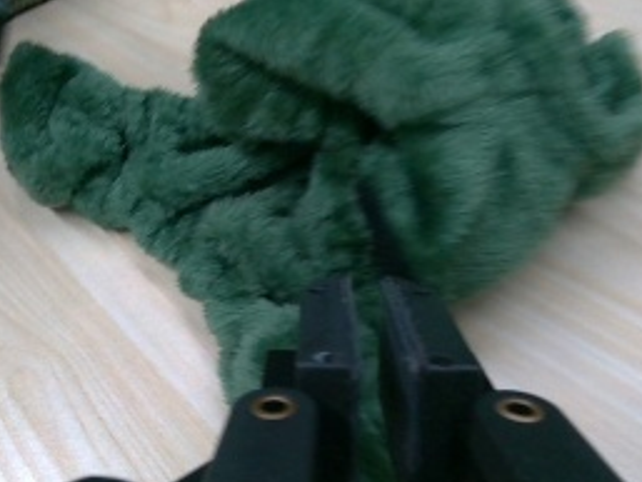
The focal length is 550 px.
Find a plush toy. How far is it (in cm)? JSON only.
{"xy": [410, 111], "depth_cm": 13.0}
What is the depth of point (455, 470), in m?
0.075
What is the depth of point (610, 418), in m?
0.152
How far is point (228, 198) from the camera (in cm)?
18.1
